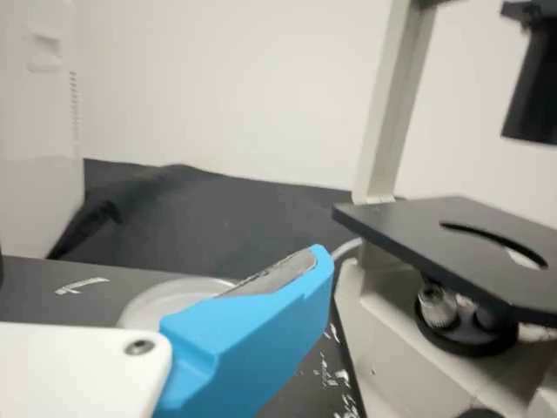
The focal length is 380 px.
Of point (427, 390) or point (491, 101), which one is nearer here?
point (427, 390)

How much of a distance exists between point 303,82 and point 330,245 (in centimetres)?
50.7

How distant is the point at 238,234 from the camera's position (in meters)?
0.702

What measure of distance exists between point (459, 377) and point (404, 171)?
818mm

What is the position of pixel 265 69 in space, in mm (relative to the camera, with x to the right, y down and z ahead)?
(-37, -368, 1006)

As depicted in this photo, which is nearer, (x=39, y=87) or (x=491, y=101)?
(x=39, y=87)

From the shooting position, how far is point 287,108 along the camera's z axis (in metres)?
1.032

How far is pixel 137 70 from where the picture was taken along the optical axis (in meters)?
1.040

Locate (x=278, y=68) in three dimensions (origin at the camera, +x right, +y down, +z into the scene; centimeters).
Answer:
(-0.3, -36.9, 100.2)

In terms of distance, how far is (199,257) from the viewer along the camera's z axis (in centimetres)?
60.5

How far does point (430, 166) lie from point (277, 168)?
41.5 centimetres

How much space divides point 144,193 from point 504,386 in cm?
70.6

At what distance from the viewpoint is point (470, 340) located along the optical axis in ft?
0.889

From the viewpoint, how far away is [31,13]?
43.8 centimetres

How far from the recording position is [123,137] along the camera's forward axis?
110.7 centimetres

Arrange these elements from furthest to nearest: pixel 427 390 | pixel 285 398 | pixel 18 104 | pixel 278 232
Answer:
pixel 278 232 > pixel 18 104 > pixel 427 390 > pixel 285 398

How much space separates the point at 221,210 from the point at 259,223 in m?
0.097

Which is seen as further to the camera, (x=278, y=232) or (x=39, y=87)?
(x=278, y=232)

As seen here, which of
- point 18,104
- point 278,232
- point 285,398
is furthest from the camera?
point 278,232

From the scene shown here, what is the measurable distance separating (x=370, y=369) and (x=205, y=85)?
89.1 cm

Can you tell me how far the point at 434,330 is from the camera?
0.924ft

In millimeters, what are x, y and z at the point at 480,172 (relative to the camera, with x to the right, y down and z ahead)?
(527, -92, 1001)

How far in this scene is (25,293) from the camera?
0.256m
